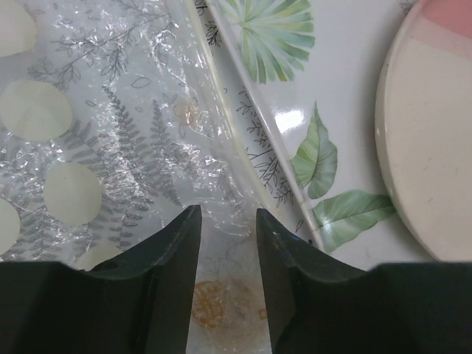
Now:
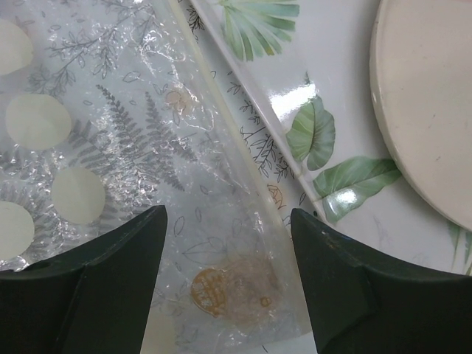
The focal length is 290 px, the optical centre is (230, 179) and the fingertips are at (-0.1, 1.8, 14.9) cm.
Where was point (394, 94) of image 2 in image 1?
[396, 134]
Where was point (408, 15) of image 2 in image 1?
[414, 64]
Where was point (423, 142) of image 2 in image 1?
[418, 183]
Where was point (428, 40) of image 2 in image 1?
[430, 88]
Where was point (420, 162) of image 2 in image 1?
[414, 201]
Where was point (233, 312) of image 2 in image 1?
[227, 326]
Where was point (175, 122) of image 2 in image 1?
[181, 134]
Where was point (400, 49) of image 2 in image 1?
[405, 93]
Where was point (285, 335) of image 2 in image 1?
out of view
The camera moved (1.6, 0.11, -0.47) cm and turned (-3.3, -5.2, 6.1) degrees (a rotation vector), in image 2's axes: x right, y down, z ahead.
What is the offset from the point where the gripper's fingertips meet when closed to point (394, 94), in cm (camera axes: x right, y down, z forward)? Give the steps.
In image 1: (396, 134)
Lens distortion: small
Without the rotation = (396, 134) rotated by (3.3, 5.2, -6.1) degrees = (428, 93)
Parallax in x = 428 - 394 = 34 px
Pixels from centre = 428 - 230 = 198 px
Depth = (focal length * move right - pixels from centre * move ahead) / parallax = (290 * 1.6 - 198 * (-0.47)) / 34 = (464 - (-93.06)) / 34 = 557.06 / 34 = 16.4 cm
Right of the camera: about 9.4 cm
Down from the camera: about -4.9 cm
From the fingertips = (right, down, depth) - fingertips = (9.4, -4.9, 16.4) - (-0.1, 1.8, 14.9) = (9.5, -6.7, 1.5) cm
Would closing now pinch that exact spot? no
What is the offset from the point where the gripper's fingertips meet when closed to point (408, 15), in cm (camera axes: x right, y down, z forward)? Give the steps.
In image 1: (414, 64)
Lens distortion: small
Without the rotation = (414, 64) rotated by (3.3, 5.2, -6.1) degrees = (443, 14)
Parallax in x = 443 - 408 = 35 px
Pixels from centre = 443 - 230 = 213 px
Depth = (focal length * move right - pixels from centre * move ahead) / parallax = (290 * 1.6 - 213 * (-0.47)) / 35 = (464 - (-100.11)) / 35 = 564.11 / 35 = 16.1 cm
Right of the camera: about 10.1 cm
Down from the camera: about -9.2 cm
From the fingertips = (right, down, depth) - fingertips = (10.1, -9.2, 16.1) - (-0.1, 1.8, 14.9) = (10.2, -11.0, 1.2) cm
Would closing now pinch that exact spot? no
